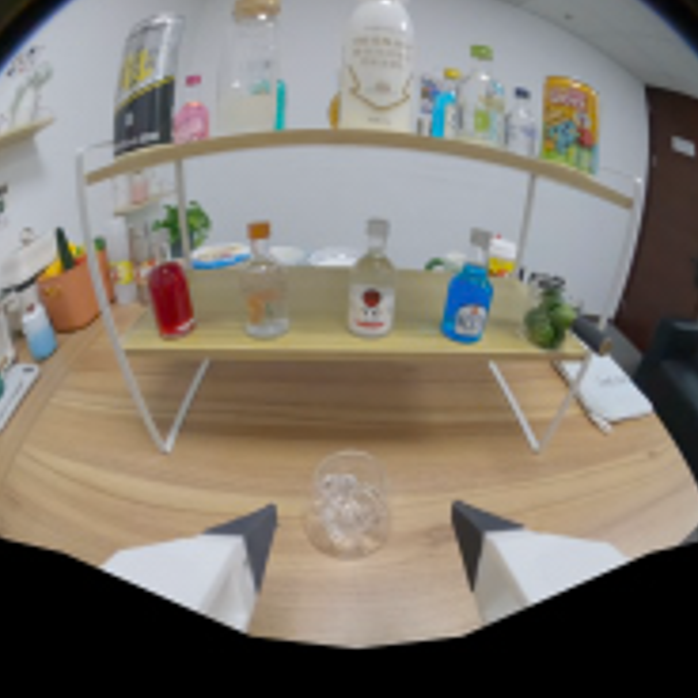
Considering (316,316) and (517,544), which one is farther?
(316,316)

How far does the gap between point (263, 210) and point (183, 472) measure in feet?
6.28

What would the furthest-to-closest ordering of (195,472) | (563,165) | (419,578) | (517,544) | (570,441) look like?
(570,441) → (195,472) → (419,578) → (563,165) → (517,544)

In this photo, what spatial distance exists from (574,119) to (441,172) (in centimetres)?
191.3

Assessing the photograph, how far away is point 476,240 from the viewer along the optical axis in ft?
0.82

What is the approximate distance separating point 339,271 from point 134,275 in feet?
1.78

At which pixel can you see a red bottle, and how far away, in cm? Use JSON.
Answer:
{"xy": [172, 297], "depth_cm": 25.9}

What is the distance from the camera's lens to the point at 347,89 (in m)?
0.17

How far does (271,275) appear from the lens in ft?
0.82

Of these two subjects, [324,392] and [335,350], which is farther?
[324,392]

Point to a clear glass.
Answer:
(347, 502)

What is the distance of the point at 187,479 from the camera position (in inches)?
12.88

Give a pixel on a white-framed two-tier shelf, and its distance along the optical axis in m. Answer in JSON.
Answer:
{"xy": [358, 339], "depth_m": 0.286}

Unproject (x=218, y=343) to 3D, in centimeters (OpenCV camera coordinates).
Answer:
(-11.5, -0.5, 27.5)

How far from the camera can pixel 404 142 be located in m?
0.18

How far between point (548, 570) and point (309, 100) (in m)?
2.14

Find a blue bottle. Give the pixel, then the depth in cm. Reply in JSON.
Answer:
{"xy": [468, 297], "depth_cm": 26.3}

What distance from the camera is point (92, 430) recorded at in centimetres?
36.2

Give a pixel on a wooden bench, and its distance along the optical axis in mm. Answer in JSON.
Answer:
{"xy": [123, 476], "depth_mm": 313}

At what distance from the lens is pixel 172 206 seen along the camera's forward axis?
1260mm

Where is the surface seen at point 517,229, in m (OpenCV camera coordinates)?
(1.173, -0.840, 1.995)

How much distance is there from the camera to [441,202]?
1.91 m
